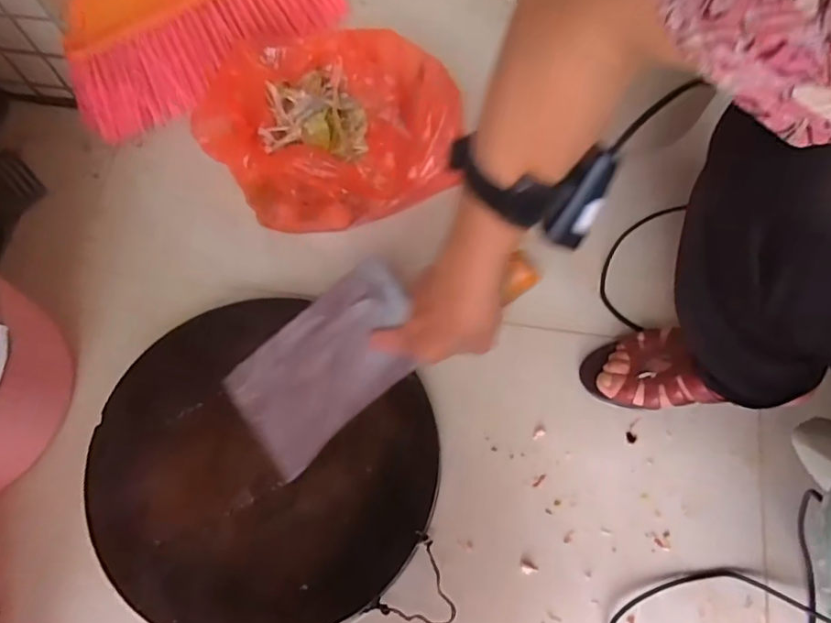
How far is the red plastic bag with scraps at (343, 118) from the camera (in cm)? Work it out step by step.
Edges: (191, 129), (462, 129)
Actual size ≈ 31.5 cm
Apparent size = 462 − 191 = 271 px
Focal length ≈ 560 px
Distance = focal length × actual size ÷ apparent size = 560 × 31.5 ÷ 271 = 65.1 cm
